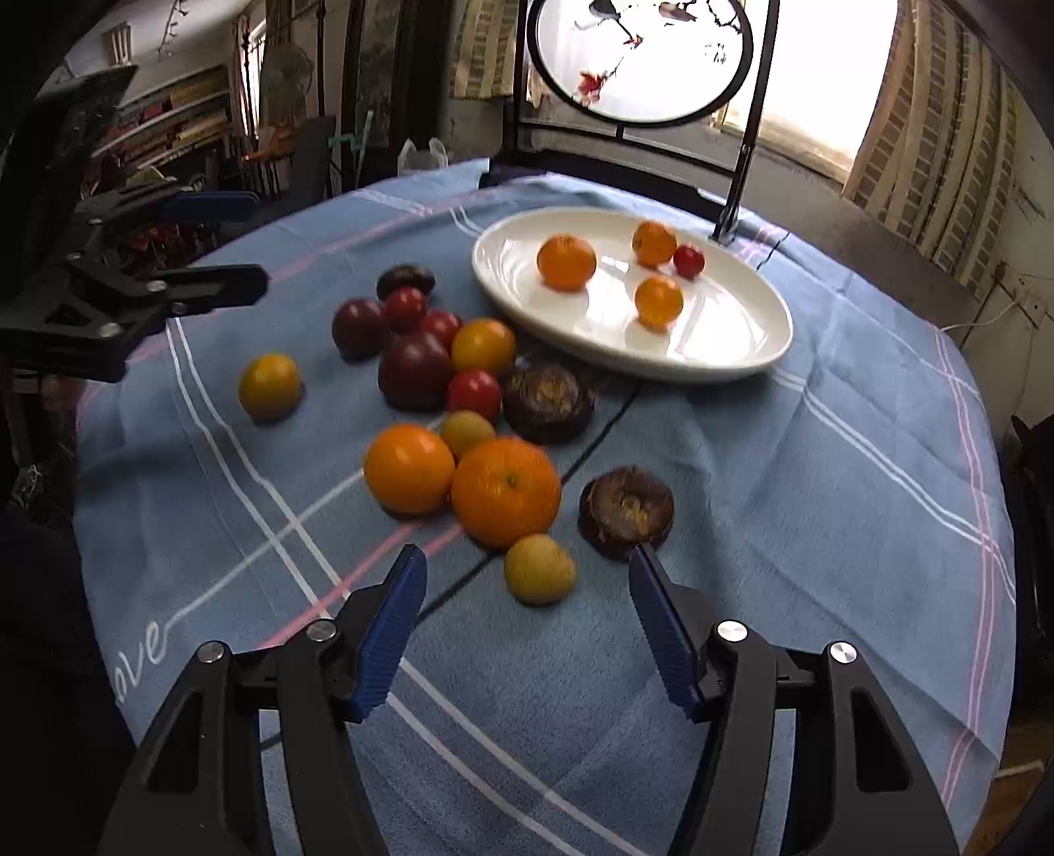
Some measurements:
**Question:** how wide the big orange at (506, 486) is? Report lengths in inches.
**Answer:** 1.7

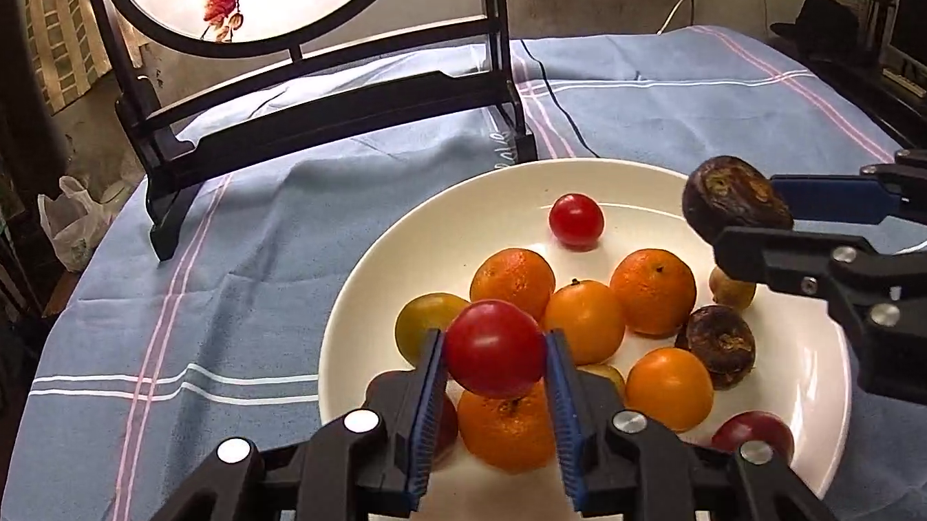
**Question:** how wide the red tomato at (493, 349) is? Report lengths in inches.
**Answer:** 1.1

